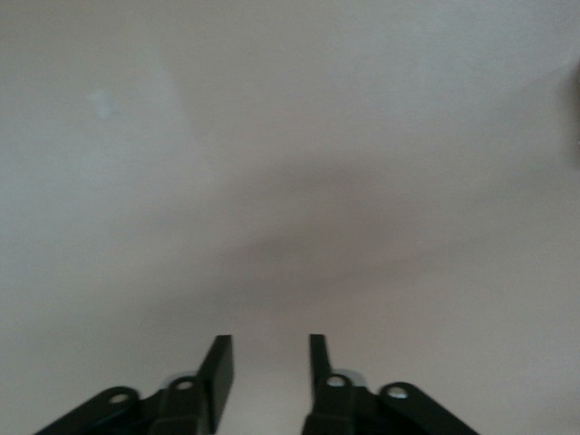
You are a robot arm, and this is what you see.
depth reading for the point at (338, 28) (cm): 34.2
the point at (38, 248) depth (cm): 48.2
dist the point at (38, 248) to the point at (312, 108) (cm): 42.0
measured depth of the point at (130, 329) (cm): 50.5
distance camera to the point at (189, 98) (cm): 38.5
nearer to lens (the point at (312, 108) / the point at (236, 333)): point at (312, 108)
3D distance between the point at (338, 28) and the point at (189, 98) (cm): 17.2
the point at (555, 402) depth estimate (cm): 44.2
